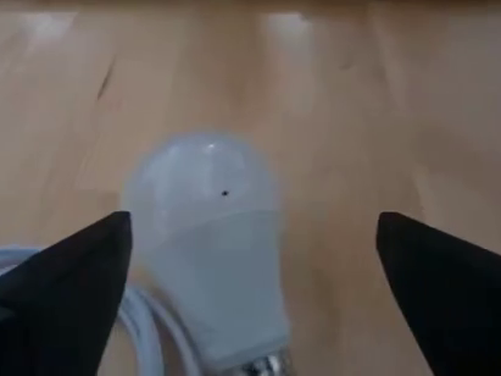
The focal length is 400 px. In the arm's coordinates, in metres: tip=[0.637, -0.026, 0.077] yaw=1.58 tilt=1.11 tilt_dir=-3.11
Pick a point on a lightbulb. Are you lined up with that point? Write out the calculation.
Lightbulb: at (185, 258)
Where the gripper would land, going straight down: (251, 285)
Gap right in the picture ~ -0.023 m
Gap up in the picture ~ 0.009 m
Picture right, in the arm's axes = (cos(yaw), sin(yaw)) = (cos(1.58), sin(1.58)) = (-0.009, 1.000)
Picture up, in the arm's axes = (-sin(yaw), cos(yaw)) = (-1.000, -0.009)
Move = gap right * picture right + gap up * picture up = -0.023 * (-0.009, 1.000) + 0.009 * (-1.000, -0.009) = (-0.009, -0.023) m
Goal = tip + move = (0.637, -0.026) + (-0.009, -0.023) = (0.628, -0.049) m
Length of the move = sqrt((-0.009)**2 + (-0.023)**2) = 0.025 m
Lined up (within 0.02 m)? 0.025 >= 0.02, so no
